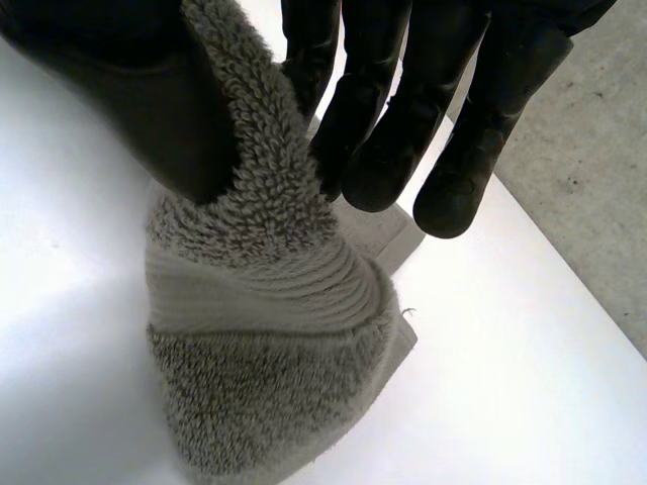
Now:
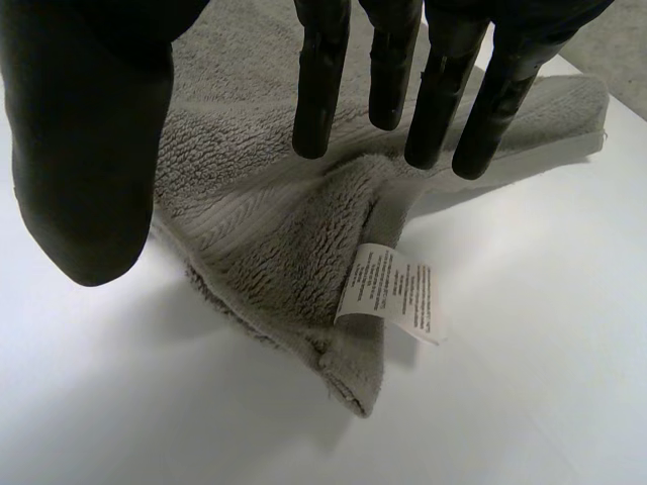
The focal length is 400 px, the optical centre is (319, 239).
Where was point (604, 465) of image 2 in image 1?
out of view
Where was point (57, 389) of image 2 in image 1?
out of view
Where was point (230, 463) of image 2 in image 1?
out of view
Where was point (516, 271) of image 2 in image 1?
[412, 393]
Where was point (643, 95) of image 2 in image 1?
[549, 218]
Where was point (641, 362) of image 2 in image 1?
out of view
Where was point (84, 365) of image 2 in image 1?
out of view
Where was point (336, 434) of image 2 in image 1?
out of view
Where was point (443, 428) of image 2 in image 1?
out of view
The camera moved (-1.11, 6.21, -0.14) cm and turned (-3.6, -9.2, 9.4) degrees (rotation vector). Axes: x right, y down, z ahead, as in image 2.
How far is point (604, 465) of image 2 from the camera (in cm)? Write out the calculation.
Same point in image 1: out of view, so can't triangulate
Depth: about 24.5 cm
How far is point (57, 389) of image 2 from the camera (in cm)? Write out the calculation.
Same point in image 1: out of view, so can't triangulate
Depth: about 20.3 cm
